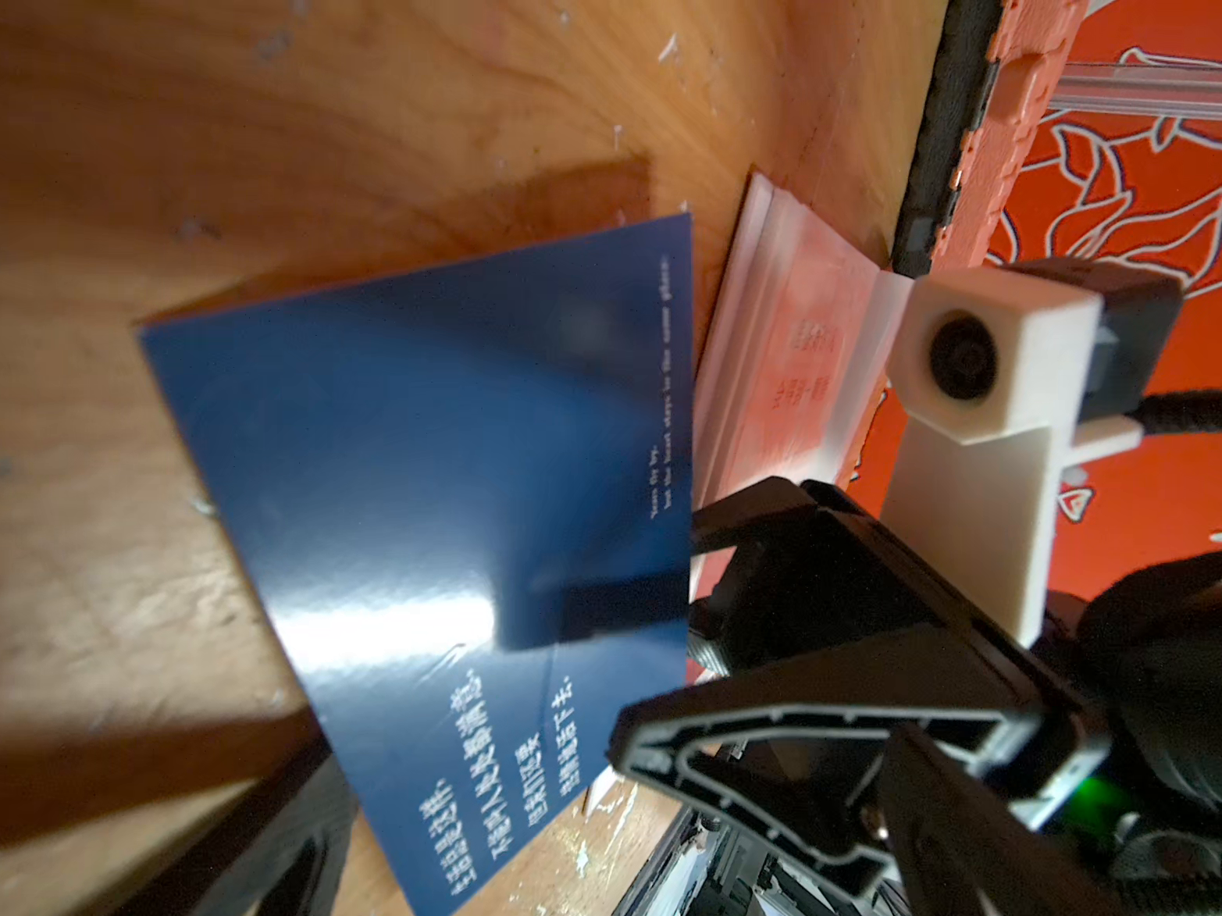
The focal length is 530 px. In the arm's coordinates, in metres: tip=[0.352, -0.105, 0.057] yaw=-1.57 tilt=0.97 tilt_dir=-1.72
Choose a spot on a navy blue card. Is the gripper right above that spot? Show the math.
Navy blue card: at (439, 427)
Spot straight below the gripper: (496, 662)
Error right in the picture ≈ 0.000 m
Error up in the picture ≈ 0.052 m
Picture right, in the arm's axes = (cos(yaw), sin(yaw)) = (cos(-1.57), sin(-1.57)) = (0.001, -1.000)
Picture up, in the arm's axes = (-sin(yaw), cos(yaw)) = (1.000, 0.001)
Move = error right × picture right + error up × picture up = 0.000 × (0.001, -1.000) + 0.052 × (1.000, 0.001) = (0.052, 0.000) m
Target = tip + move = (0.352, -0.105) + (0.052, 0.000) = (0.404, -0.105) m
Length of the move = √(0.052² + 0.000²) = 0.052 m
Lined up (within 0.02 m)? 0.052 ≥ 0.02, so no
